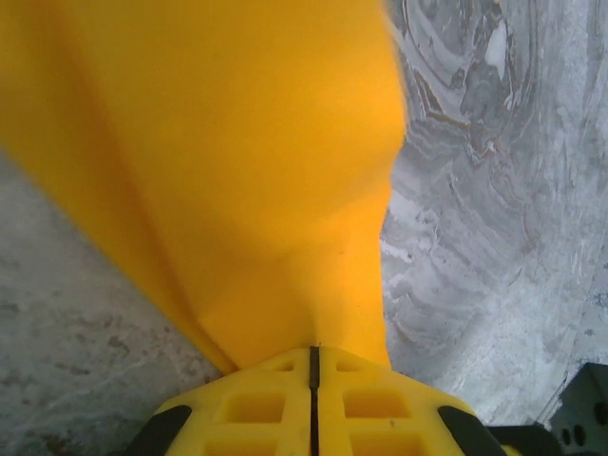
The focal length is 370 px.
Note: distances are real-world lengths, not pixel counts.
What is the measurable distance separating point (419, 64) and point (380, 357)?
0.294 feet

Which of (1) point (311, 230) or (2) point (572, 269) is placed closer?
(1) point (311, 230)

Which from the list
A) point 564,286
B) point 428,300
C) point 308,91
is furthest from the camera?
point 564,286

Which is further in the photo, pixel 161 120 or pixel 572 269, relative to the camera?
pixel 572 269

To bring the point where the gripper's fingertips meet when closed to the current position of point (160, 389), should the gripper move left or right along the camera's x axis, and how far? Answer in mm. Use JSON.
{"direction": "left", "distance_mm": 28}

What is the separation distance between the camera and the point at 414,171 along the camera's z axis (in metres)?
0.115

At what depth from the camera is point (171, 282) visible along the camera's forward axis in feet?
0.210

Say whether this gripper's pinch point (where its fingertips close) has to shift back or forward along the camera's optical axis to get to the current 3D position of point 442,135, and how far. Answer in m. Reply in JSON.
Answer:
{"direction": "forward", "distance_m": 0.030}

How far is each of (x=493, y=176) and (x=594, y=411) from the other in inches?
3.74

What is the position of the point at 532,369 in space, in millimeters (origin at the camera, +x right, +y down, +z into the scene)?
(220, 138, 363)

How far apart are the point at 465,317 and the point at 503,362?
0.117 metres

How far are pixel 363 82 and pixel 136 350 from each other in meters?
0.072

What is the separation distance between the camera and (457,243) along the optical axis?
0.499ft

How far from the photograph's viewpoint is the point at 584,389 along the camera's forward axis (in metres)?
0.125

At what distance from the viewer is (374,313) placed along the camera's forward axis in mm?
111

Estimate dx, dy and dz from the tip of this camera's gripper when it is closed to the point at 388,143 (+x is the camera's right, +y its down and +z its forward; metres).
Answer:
(0.019, -0.057, 0.003)

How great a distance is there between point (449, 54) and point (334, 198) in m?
0.067

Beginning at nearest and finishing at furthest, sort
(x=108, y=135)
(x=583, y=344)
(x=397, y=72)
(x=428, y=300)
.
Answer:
(x=108, y=135) < (x=397, y=72) < (x=428, y=300) < (x=583, y=344)

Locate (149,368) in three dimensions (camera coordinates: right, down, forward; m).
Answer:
(-0.028, 0.024, 0.065)

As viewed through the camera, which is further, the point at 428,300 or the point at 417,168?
the point at 428,300

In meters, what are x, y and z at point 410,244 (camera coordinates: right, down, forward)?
(0.034, 0.005, 0.124)

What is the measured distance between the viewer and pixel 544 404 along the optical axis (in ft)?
1.621

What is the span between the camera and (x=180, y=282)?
65 millimetres

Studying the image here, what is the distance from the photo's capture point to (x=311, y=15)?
72 millimetres

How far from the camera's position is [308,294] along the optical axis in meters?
0.088

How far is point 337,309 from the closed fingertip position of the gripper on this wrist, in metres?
0.016

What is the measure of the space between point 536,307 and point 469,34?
0.863 feet
